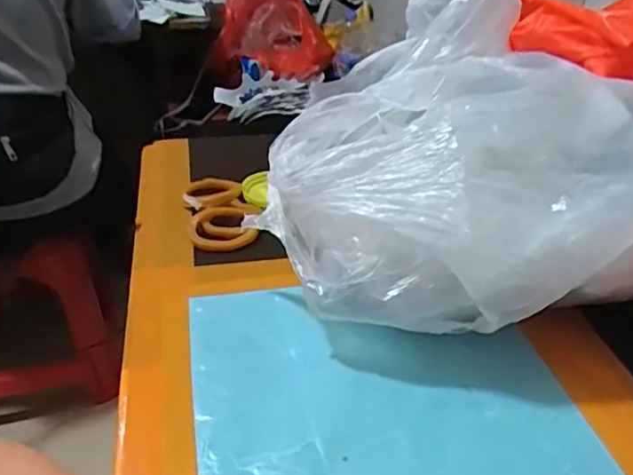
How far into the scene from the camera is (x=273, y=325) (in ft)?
1.421

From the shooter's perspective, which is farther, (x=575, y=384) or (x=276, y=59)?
(x=276, y=59)

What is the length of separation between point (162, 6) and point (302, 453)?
47.22 inches

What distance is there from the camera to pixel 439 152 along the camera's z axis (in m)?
0.363

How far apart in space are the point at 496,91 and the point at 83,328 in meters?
1.113

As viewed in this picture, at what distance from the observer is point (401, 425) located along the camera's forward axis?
0.360m

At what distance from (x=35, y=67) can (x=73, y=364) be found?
636mm

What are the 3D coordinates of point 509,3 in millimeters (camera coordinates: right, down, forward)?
(170, -207, 505)

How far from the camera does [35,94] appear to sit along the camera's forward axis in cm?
89.0

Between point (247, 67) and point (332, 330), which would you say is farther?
point (247, 67)

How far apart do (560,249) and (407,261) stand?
0.309 feet

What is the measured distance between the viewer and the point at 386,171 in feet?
1.226

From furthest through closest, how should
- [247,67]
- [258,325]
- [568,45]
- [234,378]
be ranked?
[247,67] → [568,45] → [258,325] → [234,378]

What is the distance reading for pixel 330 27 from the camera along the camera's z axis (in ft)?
5.185

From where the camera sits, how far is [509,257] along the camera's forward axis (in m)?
0.357

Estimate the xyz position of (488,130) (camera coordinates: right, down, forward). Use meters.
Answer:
(0.113, -0.071, 0.376)

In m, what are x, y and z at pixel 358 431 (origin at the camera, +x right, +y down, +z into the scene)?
(0.026, 0.120, 0.354)

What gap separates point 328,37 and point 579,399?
4.496ft

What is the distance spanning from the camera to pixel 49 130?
3.064 ft

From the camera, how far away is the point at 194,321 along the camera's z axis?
1.418ft

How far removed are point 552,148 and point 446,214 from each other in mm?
94

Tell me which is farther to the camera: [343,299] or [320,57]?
[320,57]

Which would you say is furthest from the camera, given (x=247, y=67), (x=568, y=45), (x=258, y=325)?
(x=247, y=67)
